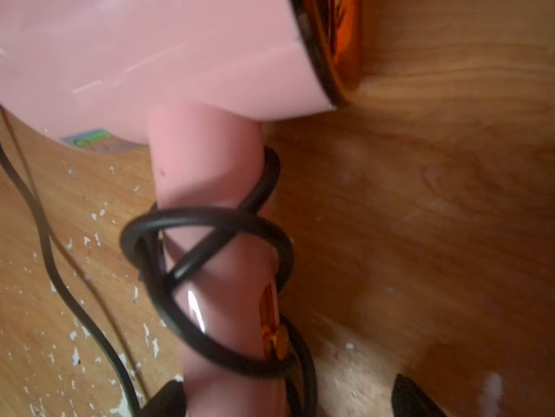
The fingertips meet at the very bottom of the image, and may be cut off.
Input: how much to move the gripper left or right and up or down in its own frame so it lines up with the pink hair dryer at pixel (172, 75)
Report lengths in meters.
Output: left 0.029m, then up 0.091m
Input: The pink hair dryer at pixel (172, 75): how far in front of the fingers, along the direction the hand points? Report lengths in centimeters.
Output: approx. 1.3cm
